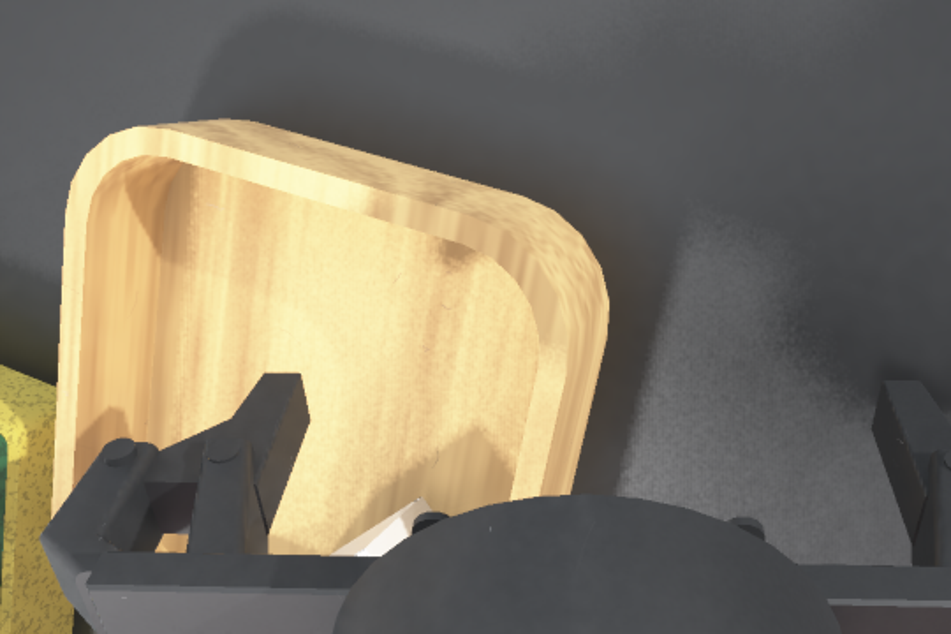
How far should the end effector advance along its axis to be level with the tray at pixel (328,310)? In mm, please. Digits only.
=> 32
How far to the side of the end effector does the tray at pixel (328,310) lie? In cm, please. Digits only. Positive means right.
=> -5.1
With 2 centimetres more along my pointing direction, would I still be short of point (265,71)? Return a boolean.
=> True
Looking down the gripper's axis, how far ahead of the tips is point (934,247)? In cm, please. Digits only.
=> 1.2
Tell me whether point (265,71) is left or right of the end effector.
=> left
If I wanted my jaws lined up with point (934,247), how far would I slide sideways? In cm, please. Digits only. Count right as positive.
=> +5.4
